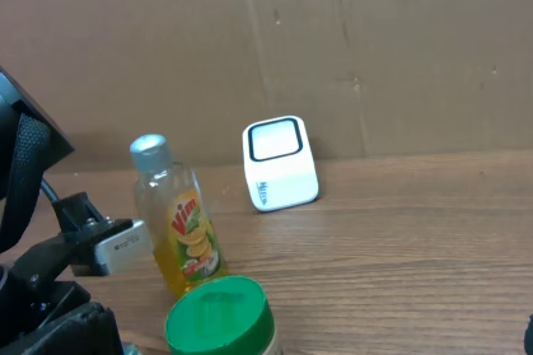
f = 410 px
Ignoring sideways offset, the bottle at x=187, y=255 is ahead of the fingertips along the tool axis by 24.3 centimeters.
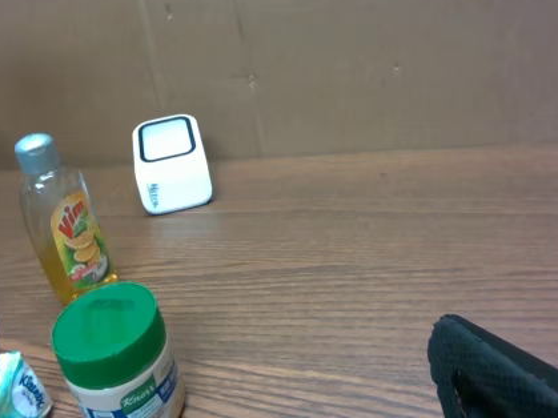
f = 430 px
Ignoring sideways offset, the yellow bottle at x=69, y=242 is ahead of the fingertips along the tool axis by 24.4 centimeters.
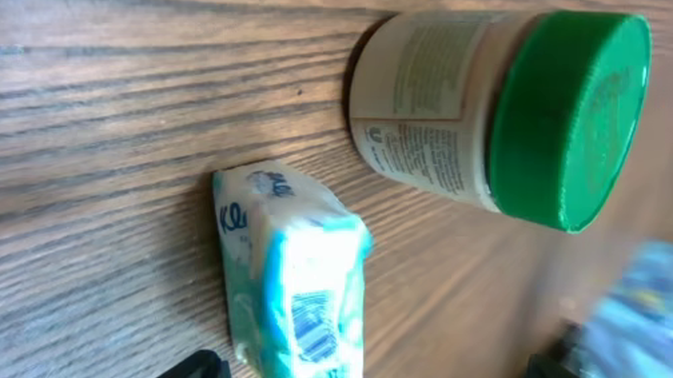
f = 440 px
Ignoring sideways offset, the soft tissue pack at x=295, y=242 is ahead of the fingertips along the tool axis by 1.8 centimeters.
